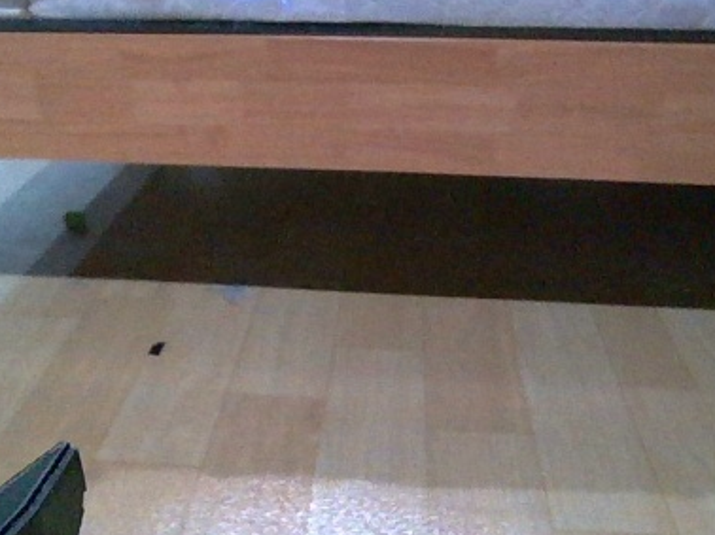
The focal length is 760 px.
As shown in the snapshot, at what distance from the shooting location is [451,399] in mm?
963

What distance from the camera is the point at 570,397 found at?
3.182 ft

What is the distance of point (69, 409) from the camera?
0.928 meters

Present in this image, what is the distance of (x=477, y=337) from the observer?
3.563 feet

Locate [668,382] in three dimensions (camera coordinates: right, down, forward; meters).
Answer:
(0.413, 0.154, 1.000)

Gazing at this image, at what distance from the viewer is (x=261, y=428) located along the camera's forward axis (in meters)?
0.909

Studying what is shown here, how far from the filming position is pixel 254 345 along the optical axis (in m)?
1.059

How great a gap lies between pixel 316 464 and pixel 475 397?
0.767 ft

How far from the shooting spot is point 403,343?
1070mm

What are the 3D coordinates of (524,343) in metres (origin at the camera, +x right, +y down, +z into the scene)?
(0.237, 0.108, 1.074)

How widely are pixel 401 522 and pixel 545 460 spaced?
19.7cm

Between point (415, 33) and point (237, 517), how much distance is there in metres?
0.609

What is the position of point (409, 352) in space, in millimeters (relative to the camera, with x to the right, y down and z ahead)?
(72, 120, 1051)

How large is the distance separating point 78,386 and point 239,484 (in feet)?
0.946

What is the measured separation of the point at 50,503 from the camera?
88mm

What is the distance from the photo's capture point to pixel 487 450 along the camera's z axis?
880mm

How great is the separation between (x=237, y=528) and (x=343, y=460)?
0.151 metres
